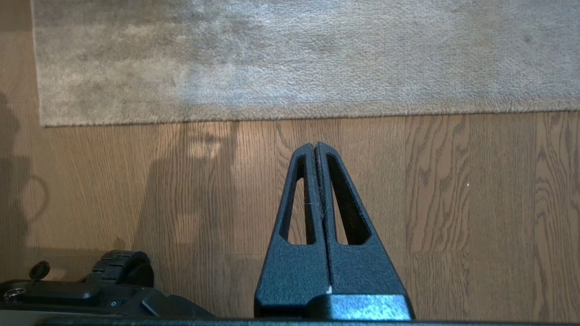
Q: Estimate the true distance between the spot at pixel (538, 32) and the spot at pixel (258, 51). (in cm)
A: 52.8
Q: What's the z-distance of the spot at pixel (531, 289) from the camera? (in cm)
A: 58.1
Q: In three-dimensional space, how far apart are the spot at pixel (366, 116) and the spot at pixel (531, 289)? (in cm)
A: 47.8
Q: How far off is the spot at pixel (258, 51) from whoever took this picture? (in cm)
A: 56.3
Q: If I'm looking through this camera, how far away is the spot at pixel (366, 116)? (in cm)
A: 56.4
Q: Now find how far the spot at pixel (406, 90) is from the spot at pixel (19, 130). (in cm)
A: 78.0
